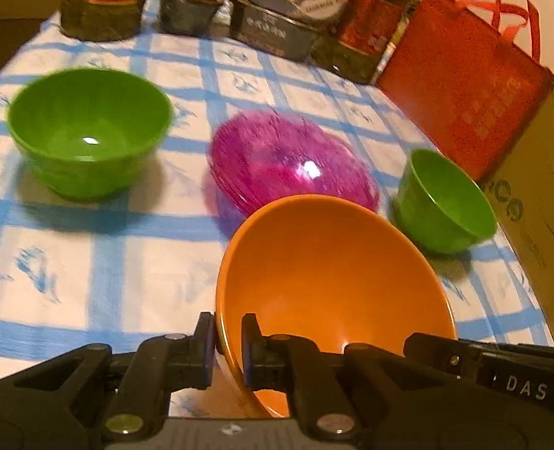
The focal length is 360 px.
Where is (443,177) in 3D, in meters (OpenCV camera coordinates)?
(0.237, -0.067, 0.469)

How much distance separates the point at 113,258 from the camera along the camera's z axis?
0.271m

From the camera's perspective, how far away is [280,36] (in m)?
0.632

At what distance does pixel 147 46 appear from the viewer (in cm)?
53.0

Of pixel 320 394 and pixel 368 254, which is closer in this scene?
pixel 320 394

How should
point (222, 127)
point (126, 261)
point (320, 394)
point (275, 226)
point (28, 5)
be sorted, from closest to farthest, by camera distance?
point (320, 394), point (275, 226), point (126, 261), point (222, 127), point (28, 5)

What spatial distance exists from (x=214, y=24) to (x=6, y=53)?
1.190 meters

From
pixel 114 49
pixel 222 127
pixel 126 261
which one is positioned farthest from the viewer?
pixel 114 49

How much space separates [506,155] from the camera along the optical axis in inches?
22.91

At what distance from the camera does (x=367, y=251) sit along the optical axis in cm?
22.8

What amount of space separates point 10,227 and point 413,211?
414 millimetres

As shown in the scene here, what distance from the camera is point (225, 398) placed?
9.23 inches

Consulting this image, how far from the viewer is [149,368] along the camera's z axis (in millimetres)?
80

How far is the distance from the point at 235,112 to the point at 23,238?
1.048ft

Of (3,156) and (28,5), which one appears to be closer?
(3,156)

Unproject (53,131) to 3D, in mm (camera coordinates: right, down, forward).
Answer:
(-218, -95, 299)

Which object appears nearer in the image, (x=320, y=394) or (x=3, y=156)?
(x=320, y=394)

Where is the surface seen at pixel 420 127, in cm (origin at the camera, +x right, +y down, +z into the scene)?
(30.8, -20.4, 70.2)

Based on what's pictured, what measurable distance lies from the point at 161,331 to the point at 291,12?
615 millimetres

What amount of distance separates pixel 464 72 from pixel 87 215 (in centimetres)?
67.5

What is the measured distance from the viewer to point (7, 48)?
1.154m

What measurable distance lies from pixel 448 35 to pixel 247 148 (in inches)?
20.56

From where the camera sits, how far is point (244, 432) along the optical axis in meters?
0.058
